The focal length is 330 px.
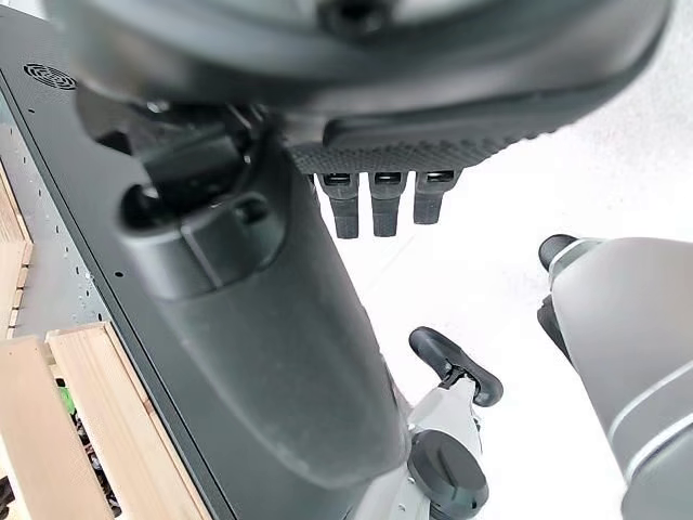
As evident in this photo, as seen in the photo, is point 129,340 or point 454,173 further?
point 129,340

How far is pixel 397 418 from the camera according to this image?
3.46 inches

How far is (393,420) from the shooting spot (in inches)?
3.31

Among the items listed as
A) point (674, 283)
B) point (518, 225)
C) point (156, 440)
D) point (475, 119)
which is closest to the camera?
point (475, 119)

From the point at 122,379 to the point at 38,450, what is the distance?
0.350ft

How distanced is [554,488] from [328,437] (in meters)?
0.728

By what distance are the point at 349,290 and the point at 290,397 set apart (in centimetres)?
2.5

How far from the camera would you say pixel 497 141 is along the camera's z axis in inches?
2.45

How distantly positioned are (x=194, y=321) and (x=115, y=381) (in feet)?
1.559

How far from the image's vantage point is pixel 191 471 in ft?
1.309

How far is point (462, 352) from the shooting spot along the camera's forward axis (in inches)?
24.66

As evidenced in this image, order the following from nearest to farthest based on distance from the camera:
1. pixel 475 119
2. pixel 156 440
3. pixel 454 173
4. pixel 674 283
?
pixel 475 119 → pixel 454 173 → pixel 674 283 → pixel 156 440

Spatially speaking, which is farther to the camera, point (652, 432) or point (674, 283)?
point (674, 283)

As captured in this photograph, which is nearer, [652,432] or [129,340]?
[652,432]

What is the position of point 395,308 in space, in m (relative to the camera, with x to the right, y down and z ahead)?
(0.112, 0.079, 0.677)

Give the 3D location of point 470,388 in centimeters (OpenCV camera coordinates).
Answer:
(22.7, 20.8, 57.0)

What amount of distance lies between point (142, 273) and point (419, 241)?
0.619 metres

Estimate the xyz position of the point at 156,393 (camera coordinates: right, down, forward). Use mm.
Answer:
(-248, 165, 435)

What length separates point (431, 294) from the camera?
0.639 metres

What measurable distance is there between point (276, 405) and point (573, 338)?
194 mm

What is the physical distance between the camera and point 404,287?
2.176 feet

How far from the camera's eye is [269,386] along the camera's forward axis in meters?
0.062

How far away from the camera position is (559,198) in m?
0.538
